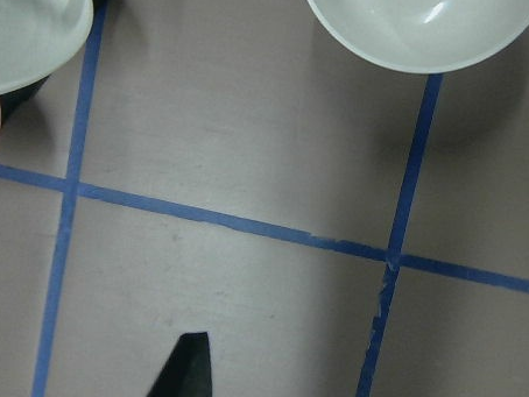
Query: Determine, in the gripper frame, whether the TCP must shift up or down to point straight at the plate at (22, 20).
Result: up
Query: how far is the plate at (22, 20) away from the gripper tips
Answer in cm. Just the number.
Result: 29.5
